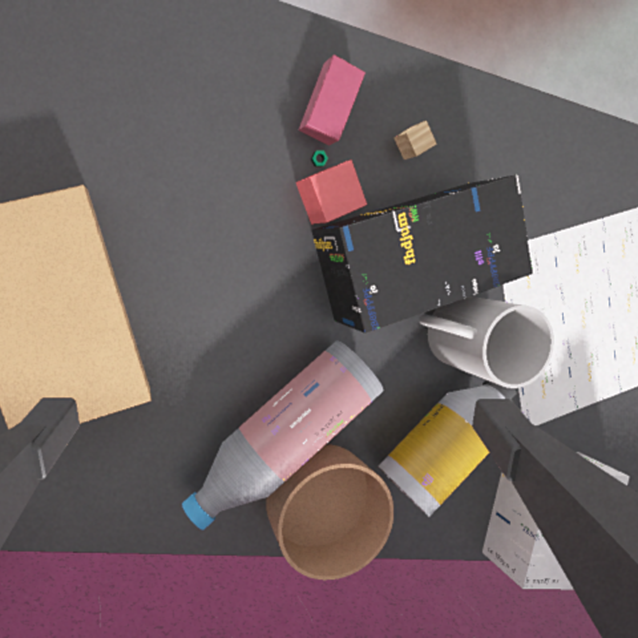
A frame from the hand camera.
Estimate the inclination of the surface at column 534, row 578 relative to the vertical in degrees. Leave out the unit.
90
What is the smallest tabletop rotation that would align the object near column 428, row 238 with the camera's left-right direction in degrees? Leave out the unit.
15
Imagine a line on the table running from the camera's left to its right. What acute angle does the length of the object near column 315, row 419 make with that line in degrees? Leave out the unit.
38
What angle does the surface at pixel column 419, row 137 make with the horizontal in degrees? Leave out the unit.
0
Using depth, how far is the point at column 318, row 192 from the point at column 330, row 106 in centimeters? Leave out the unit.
8
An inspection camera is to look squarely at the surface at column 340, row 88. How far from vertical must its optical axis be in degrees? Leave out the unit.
0
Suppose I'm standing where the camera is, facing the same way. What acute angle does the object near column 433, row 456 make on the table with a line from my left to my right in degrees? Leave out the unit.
42
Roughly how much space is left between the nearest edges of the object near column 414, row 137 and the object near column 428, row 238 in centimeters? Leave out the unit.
4
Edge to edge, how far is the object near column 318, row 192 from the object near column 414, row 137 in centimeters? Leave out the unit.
7
